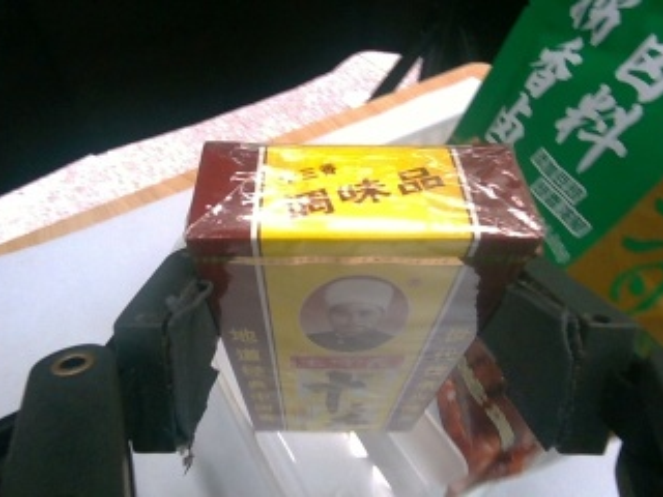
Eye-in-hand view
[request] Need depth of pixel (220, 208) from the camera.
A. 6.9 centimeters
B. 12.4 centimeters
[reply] A
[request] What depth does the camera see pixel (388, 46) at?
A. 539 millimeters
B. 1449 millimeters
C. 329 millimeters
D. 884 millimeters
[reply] B
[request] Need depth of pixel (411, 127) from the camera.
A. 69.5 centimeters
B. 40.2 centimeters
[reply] B
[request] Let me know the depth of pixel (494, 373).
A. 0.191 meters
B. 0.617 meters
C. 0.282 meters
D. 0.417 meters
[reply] A
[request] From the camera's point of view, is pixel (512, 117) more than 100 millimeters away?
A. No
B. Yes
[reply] B
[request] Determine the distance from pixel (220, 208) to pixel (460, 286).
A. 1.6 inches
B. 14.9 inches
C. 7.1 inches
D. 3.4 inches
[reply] A
